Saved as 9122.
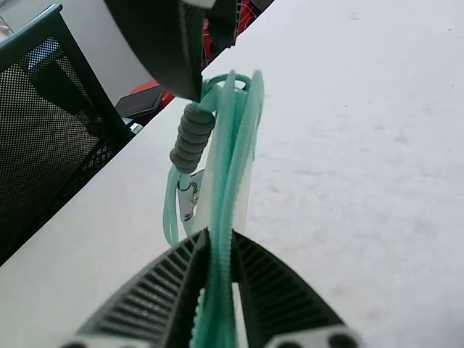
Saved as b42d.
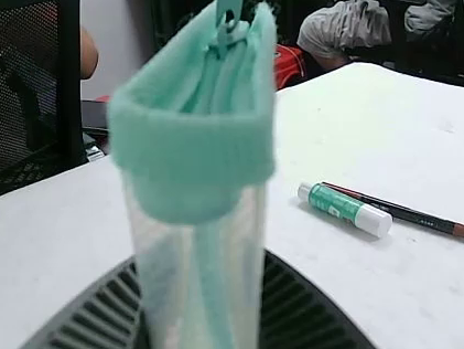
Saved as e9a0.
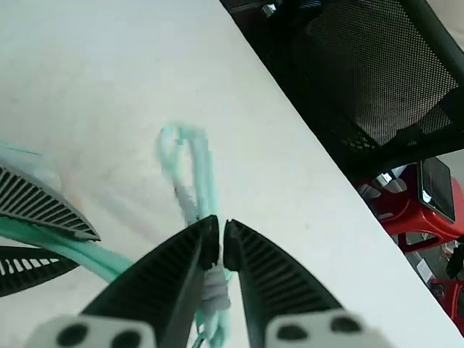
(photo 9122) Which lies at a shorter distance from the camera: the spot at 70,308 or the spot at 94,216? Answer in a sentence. The spot at 70,308 sits closer.
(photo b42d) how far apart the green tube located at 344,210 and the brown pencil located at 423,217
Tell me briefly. Looks like 5.9cm.
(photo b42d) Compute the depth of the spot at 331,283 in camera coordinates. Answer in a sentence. Its depth is about 34.2cm.
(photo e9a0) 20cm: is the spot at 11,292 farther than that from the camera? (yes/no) No.
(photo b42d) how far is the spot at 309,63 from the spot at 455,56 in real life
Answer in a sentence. I get 64.3cm.
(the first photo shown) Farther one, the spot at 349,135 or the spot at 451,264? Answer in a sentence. My answer is the spot at 349,135.
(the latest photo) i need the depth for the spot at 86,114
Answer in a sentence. The depth is 35.6cm.
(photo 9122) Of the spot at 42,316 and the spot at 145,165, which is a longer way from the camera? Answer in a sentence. I think the spot at 145,165.
